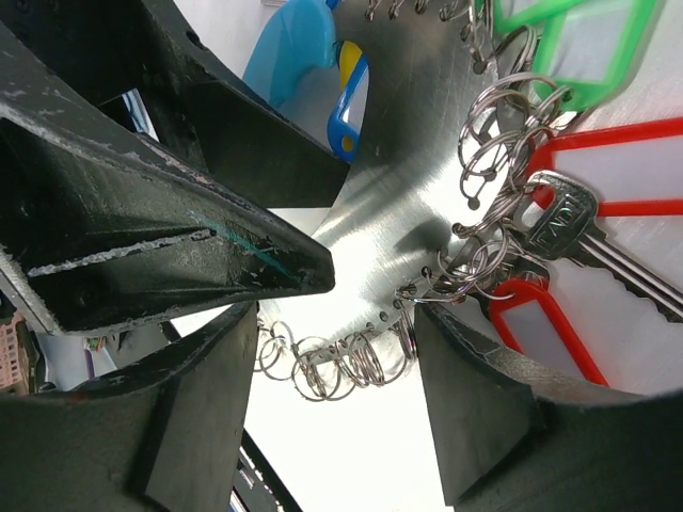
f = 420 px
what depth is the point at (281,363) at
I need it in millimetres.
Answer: approx. 220 millimetres
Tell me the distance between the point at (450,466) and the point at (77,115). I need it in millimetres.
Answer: approx. 117 millimetres
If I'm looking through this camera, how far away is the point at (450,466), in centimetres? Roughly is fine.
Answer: approx. 10 centimetres
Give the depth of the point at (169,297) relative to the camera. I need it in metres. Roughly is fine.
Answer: approx. 0.12 metres
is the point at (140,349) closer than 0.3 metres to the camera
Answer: nope
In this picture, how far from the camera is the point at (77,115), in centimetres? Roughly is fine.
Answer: approx. 9 centimetres
